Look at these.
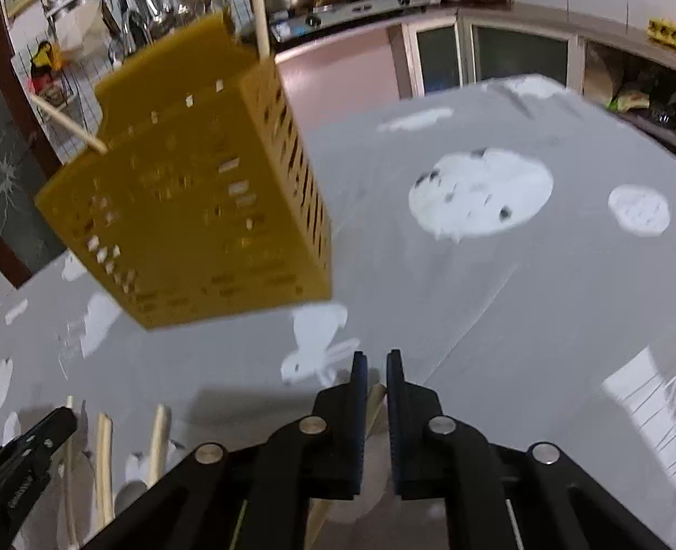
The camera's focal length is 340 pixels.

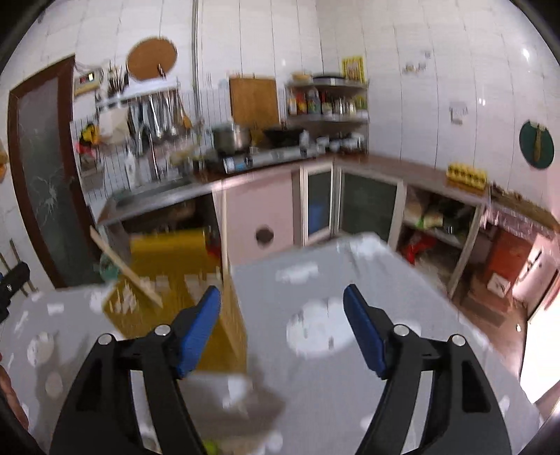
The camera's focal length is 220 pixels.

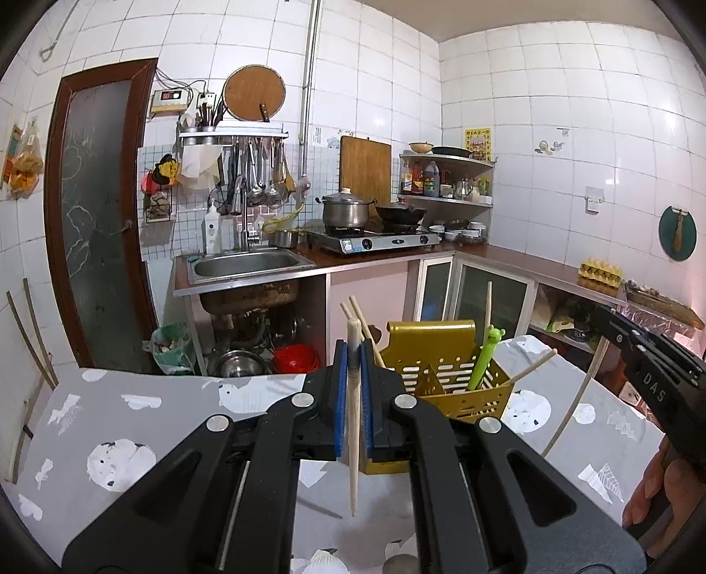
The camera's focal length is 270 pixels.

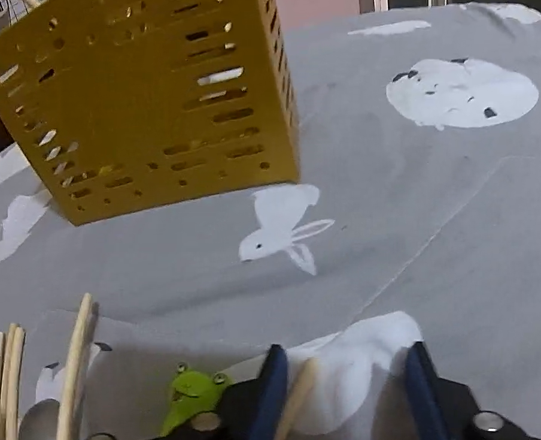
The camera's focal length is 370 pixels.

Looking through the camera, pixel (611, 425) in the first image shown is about 102 millimeters away.
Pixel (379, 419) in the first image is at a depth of 142 millimeters.
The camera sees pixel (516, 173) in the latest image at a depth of 155 millimeters.
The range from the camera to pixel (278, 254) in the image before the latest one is 1306 millimeters.
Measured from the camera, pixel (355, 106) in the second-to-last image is 1577 millimeters away.
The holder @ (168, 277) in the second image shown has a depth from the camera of 239 millimeters.
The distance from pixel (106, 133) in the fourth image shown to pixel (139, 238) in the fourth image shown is 57 millimeters.
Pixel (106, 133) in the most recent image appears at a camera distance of 171 millimeters.
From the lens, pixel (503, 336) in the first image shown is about 150 millimeters away.
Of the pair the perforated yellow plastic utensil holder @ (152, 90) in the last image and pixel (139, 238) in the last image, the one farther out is pixel (139, 238) in the last image.
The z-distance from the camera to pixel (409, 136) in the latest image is 190 millimeters.
